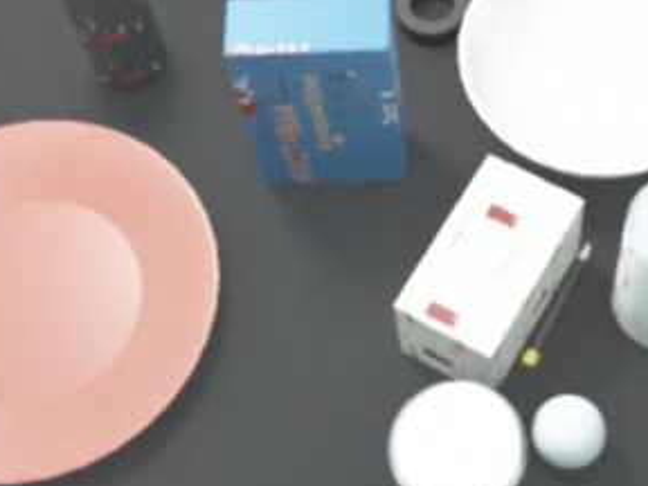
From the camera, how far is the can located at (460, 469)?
approximately 764 mm
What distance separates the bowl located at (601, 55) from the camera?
approximately 981 mm
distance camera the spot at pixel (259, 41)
approximately 823 mm
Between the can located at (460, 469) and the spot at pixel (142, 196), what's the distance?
approximately 318 mm
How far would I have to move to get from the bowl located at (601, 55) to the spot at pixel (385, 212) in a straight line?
approximately 190 mm
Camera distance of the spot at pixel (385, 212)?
approximately 954 mm
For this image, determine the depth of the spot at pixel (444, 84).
approximately 990 mm
